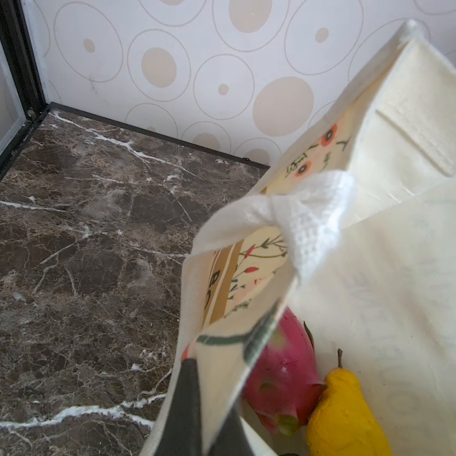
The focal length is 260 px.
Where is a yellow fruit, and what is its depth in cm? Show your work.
Pixel: (345, 431)
Opposite edges: (306, 431), (365, 402)
Apparent span = √((365 - 306)² + (431 - 402)²) = 66 px
Real span ≈ 6.0 cm
Distance = focal length · real span / apparent span = 260 · 6.0 / 66 = 23.6 cm
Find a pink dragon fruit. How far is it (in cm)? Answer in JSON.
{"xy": [284, 388], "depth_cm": 23.2}
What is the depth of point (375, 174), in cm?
14.8
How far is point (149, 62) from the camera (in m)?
0.414
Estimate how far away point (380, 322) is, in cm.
25.8
